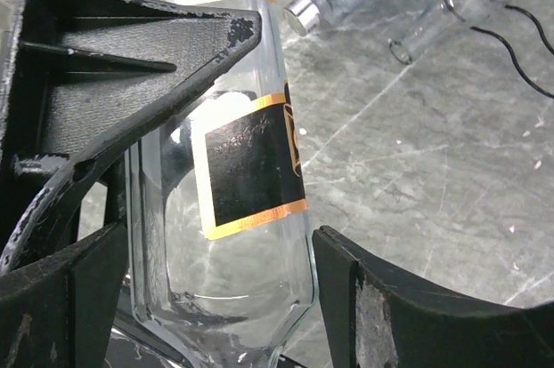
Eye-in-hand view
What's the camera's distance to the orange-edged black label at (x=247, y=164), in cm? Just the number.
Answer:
13.4
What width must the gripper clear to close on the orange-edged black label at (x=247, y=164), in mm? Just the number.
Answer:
37
